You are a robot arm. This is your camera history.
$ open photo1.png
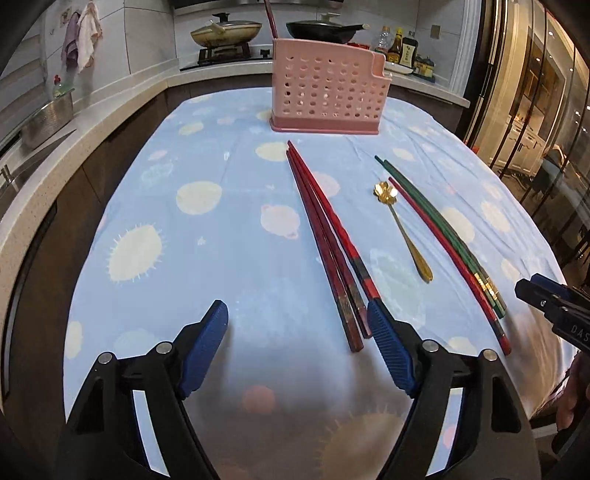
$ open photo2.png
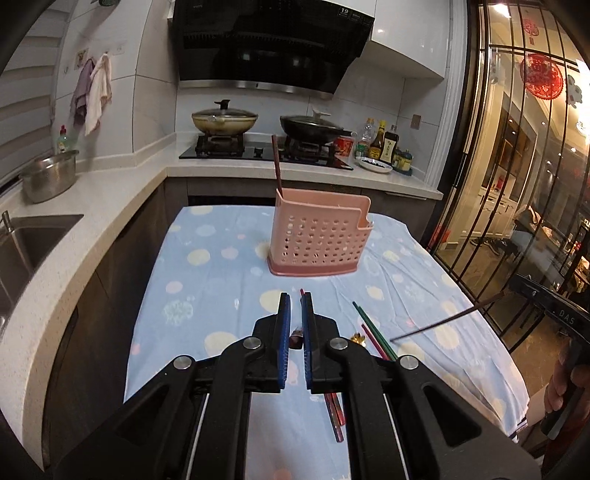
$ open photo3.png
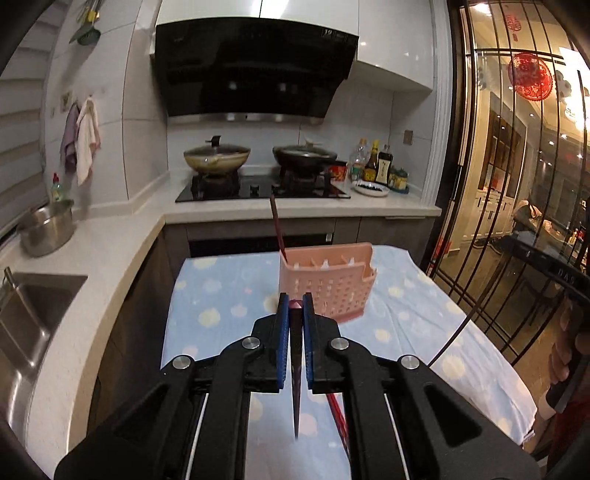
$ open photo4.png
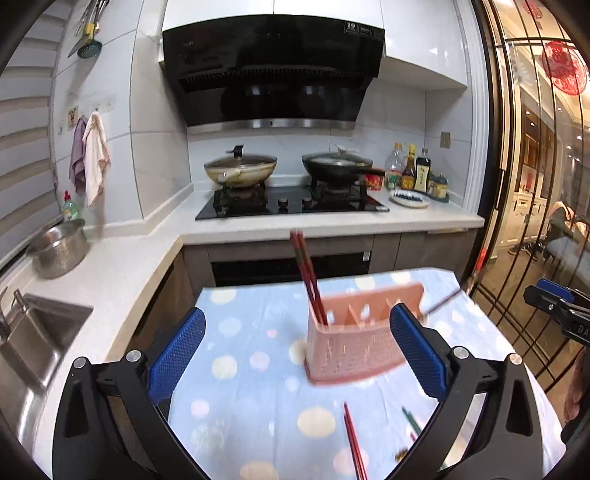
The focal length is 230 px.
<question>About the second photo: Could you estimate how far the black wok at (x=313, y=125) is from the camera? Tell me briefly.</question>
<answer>Roughly 91.6 cm.</answer>
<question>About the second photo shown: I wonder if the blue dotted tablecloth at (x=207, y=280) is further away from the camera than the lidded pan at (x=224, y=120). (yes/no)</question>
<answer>No</answer>
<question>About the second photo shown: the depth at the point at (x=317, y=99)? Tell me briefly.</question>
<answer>Roughly 118.6 cm from the viewpoint.</answer>
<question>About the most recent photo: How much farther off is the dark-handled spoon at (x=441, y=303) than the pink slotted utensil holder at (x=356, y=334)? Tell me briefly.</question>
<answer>21.1 cm farther.</answer>
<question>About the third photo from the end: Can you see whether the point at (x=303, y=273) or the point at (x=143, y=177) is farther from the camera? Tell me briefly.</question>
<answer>The point at (x=143, y=177) is more distant.</answer>
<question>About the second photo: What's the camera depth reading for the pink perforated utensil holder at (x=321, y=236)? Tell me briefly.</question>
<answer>The depth is 38.7 cm.</answer>
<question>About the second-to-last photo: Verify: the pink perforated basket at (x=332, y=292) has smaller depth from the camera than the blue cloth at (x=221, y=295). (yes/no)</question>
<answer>Yes</answer>
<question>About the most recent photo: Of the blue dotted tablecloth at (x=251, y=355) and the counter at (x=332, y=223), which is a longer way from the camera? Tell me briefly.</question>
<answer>The counter is further.</answer>
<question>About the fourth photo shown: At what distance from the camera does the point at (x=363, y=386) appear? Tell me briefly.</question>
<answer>It's about 30.0 cm away.</answer>
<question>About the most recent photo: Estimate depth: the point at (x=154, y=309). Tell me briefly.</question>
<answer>That's 45.8 cm.</answer>
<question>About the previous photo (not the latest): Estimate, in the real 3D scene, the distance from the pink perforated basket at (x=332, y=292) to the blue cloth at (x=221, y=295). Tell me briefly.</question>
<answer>Just about 24.2 cm.</answer>
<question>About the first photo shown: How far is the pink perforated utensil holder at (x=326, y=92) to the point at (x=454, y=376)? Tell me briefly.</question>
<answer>Best guess: 34.0 cm.</answer>
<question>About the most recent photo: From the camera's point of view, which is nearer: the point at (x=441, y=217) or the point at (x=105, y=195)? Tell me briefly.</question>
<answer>It's the point at (x=105, y=195).</answer>
